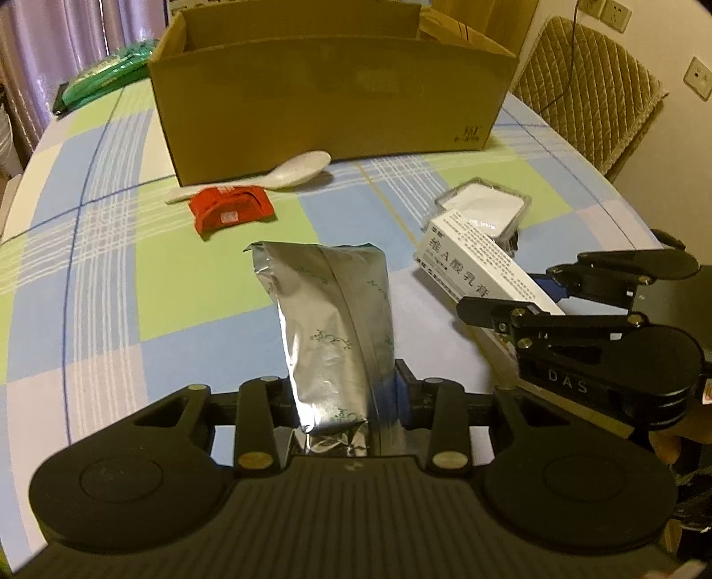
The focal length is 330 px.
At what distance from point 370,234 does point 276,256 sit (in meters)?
0.14

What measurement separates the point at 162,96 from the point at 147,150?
14.3 cm

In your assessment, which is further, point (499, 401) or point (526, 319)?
point (526, 319)

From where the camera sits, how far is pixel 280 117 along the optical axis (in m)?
0.24

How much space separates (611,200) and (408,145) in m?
0.31

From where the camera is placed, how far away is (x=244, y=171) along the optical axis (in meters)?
0.28

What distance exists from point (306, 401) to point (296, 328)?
0.086 feet

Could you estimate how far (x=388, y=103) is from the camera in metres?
0.27

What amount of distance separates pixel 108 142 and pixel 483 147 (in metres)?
0.46

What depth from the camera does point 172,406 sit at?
82 millimetres

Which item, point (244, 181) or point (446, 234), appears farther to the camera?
point (244, 181)

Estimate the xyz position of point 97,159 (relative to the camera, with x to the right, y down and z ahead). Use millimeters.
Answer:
(-301, -148, 284)

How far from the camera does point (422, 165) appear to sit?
325 mm

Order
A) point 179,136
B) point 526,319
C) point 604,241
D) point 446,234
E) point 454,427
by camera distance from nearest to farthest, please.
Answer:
point 454,427
point 526,319
point 446,234
point 179,136
point 604,241

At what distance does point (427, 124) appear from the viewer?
11.78 inches

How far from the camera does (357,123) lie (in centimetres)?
27.5

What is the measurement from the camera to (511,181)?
1.098 feet

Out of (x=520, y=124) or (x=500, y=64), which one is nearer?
(x=500, y=64)

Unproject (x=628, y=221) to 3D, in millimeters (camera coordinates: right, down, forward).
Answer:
(382, -88, 338)

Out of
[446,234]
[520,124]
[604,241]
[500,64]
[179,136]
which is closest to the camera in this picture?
[446,234]

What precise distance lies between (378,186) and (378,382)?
21.9cm

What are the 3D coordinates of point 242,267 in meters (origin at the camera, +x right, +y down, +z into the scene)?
(-0.080, -0.012, 0.232)

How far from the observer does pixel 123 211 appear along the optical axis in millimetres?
249
